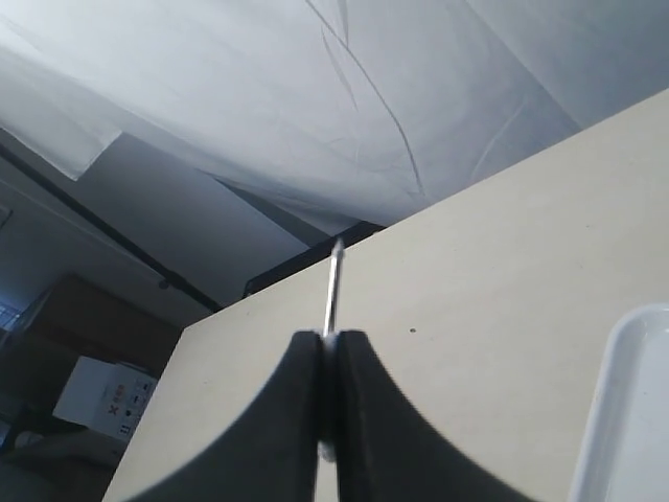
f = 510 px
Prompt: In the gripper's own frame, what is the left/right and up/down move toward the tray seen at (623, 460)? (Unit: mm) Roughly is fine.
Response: right 180; down 171

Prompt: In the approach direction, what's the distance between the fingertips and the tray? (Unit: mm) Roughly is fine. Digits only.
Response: 145

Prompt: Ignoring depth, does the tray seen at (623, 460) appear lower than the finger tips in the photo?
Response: yes

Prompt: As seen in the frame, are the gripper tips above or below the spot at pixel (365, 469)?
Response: above

